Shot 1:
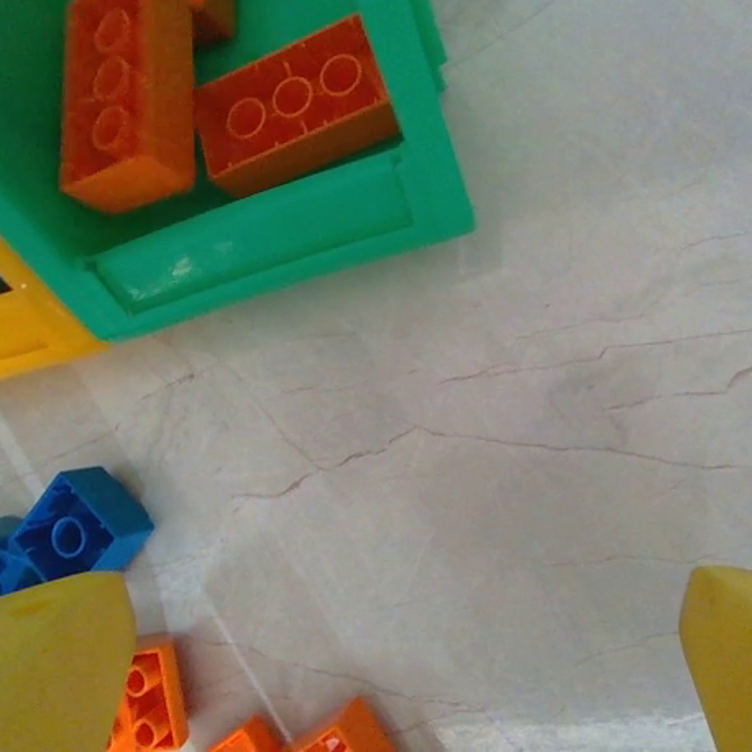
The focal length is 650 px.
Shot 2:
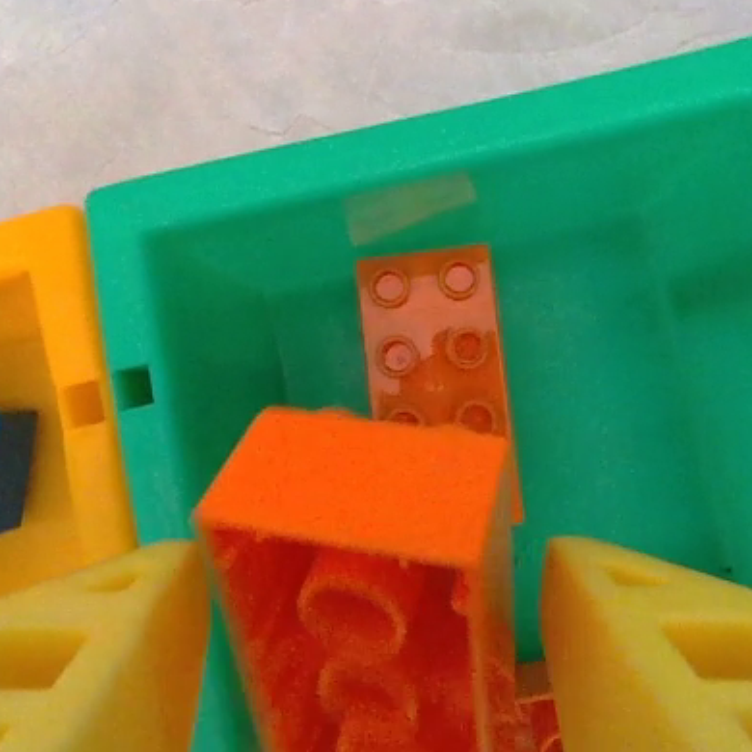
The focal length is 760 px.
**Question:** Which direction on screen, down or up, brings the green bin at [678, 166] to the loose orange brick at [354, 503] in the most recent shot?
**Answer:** down

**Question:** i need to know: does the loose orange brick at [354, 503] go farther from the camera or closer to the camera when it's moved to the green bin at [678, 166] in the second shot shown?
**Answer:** farther

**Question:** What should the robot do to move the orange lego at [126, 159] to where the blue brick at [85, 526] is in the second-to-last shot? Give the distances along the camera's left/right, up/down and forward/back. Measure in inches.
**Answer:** 1.1 inches left, 4.3 inches down, 1.3 inches forward

